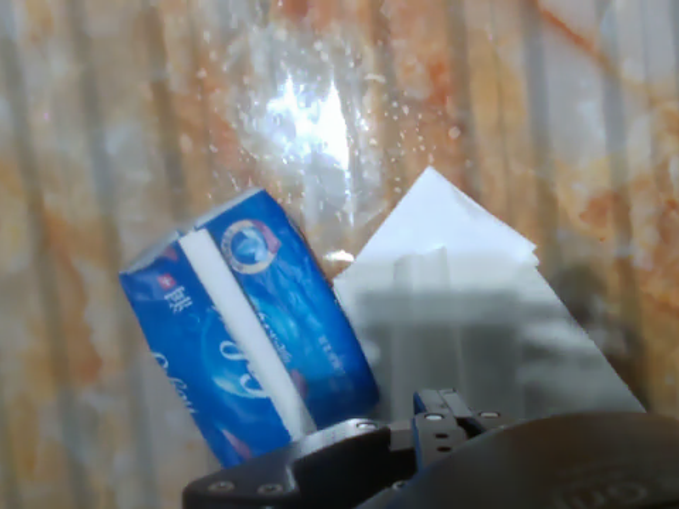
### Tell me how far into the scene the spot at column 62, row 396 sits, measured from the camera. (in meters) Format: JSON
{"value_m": 0.409}

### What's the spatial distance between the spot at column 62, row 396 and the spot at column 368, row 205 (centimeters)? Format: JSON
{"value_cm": 23.0}

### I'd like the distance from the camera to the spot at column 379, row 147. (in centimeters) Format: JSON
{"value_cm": 39.7}

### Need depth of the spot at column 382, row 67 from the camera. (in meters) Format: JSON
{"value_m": 0.393}

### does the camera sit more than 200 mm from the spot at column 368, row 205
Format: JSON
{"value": true}

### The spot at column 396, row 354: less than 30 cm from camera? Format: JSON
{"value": false}

